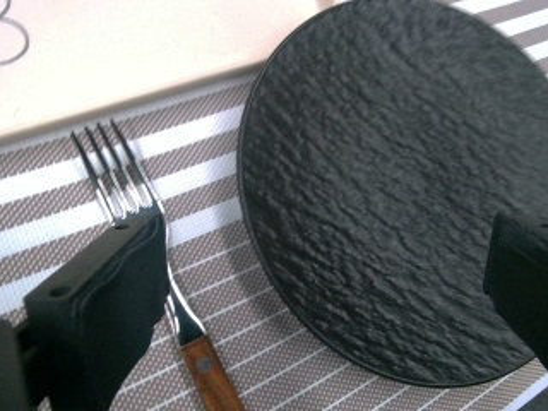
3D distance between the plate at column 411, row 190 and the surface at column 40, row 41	20.2 centimetres
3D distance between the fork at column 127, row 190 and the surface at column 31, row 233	4.3 centimetres
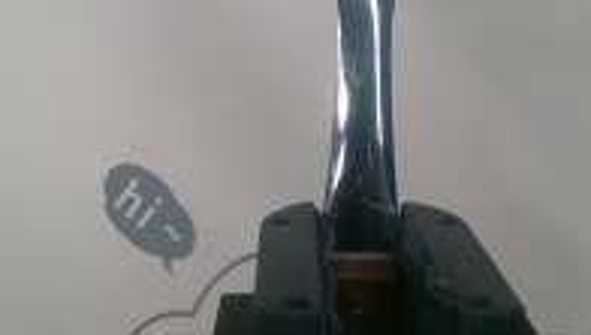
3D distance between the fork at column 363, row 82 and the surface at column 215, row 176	9.4 centimetres
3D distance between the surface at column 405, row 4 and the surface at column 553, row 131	5.2 centimetres
